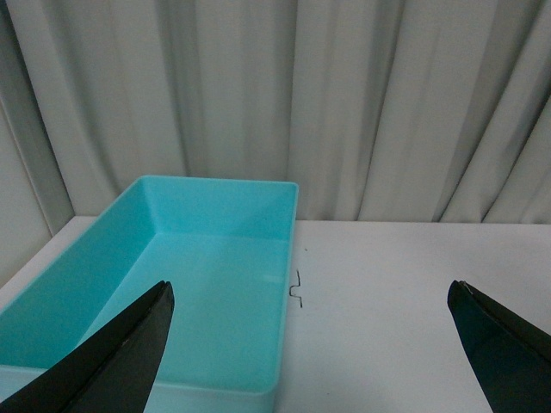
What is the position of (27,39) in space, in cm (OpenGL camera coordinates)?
(-32.0, 22.3, -44.1)

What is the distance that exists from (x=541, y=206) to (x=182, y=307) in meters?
0.612

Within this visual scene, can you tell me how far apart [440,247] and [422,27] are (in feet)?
1.057

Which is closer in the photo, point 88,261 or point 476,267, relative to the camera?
point 88,261

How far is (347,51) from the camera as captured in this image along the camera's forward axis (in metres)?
0.440

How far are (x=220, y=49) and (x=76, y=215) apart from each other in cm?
39.3

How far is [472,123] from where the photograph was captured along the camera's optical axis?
50.8 centimetres

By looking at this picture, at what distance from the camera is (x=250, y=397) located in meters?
0.233

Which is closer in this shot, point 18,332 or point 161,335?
point 161,335

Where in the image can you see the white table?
(404, 284)

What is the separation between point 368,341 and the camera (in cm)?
39.0

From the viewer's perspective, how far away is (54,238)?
0.552 m

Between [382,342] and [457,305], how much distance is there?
32.3 cm

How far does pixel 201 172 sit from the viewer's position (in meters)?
0.553

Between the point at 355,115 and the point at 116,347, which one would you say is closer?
the point at 116,347

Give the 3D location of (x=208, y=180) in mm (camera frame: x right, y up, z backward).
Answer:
(-97, 46, -504)

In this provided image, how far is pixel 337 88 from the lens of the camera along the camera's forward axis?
46.7cm

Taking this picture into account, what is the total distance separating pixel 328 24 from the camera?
42.2cm

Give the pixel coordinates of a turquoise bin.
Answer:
[284, 237]
